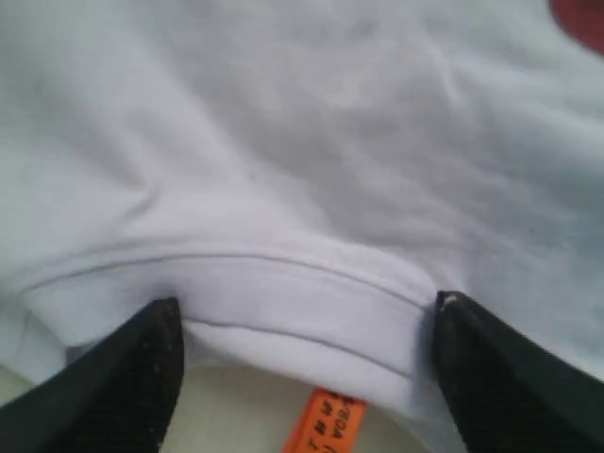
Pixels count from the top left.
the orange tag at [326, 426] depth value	124 millimetres.
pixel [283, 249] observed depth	122 millimetres.
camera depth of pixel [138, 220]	121 millimetres.
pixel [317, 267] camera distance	121 millimetres.
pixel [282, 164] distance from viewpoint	128 millimetres.
